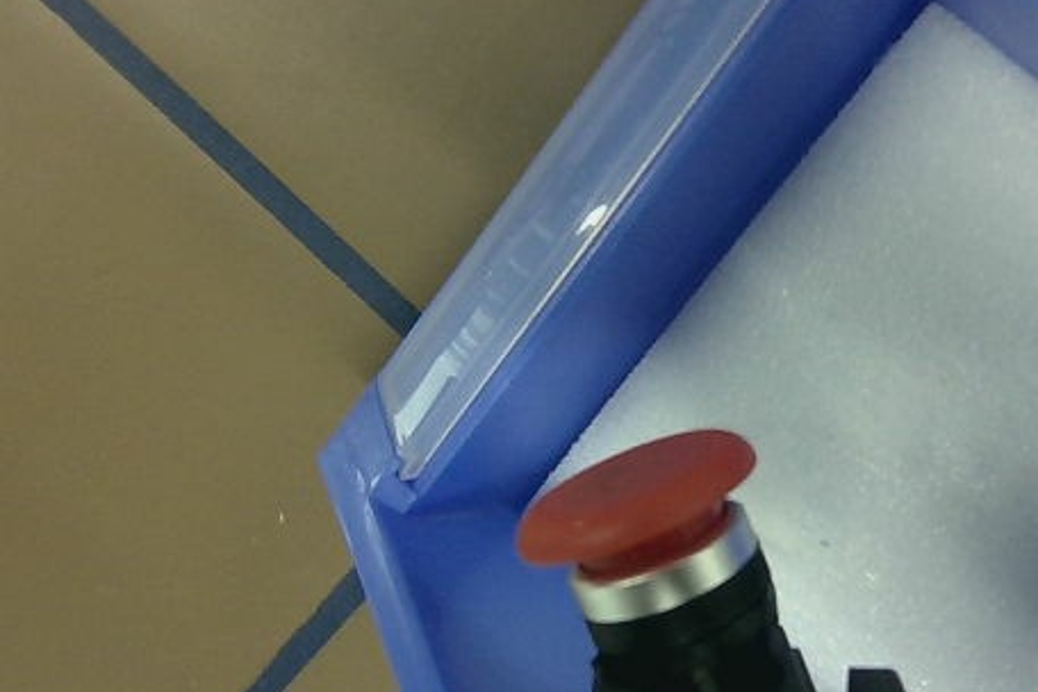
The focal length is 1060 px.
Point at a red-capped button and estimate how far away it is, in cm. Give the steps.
Pixel: (643, 508)
Edges: (526, 559), (754, 461)
Apparent size = √((754 - 526)² + (559 - 461)²) = 248 px
Real size ≈ 3.6 cm
Distance = focal length × real size / apparent size = 1060 × 3.6 / 248 = 15.4 cm
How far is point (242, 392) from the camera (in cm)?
33.0
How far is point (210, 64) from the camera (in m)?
0.32
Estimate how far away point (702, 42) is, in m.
0.23
